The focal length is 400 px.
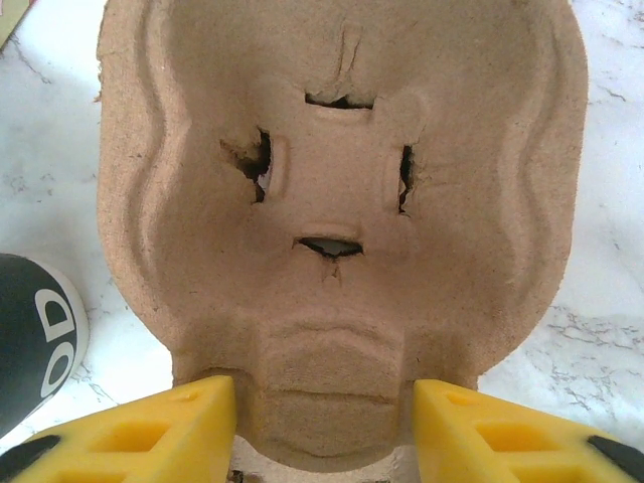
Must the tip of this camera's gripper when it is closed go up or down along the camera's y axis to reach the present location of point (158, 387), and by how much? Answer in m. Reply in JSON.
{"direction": "down", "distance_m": 0.026}

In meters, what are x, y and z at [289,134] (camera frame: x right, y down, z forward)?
(-0.010, -0.034, 0.121)

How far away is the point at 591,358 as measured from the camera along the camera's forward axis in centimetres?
16.8

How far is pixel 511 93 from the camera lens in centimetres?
9.2

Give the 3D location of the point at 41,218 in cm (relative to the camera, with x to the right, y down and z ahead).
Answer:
(-11.7, -1.1, 16.5)

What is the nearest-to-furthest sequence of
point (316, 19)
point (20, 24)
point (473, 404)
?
1. point (473, 404)
2. point (316, 19)
3. point (20, 24)

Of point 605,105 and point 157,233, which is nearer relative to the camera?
point 157,233

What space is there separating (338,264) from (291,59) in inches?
2.29

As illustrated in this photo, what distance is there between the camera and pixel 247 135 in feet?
0.373

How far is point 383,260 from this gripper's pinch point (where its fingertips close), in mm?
44

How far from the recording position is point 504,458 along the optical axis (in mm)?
58

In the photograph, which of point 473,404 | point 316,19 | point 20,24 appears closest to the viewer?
point 473,404

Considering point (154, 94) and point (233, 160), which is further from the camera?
point (233, 160)

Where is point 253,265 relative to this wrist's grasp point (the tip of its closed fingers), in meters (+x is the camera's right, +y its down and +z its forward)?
(-0.019, -0.030, 0.016)

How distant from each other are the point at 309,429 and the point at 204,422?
0.024 m

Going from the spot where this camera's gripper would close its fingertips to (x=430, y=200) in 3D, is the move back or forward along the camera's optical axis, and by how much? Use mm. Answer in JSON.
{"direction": "forward", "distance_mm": 19}

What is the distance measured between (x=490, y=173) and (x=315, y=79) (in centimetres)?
5.5

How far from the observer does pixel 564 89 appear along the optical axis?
0.086 metres

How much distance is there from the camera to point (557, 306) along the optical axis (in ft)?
0.546

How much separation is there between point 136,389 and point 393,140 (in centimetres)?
14.6

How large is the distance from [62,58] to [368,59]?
133 mm

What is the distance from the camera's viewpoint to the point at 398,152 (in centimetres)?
12.2

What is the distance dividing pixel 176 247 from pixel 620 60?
0.614 ft

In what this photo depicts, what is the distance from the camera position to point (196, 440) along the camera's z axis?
0.225 ft

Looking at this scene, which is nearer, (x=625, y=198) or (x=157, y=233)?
(x=157, y=233)

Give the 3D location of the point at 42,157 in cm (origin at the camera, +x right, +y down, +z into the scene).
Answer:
(-11.6, -3.6, 16.3)

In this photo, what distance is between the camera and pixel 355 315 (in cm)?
8.7
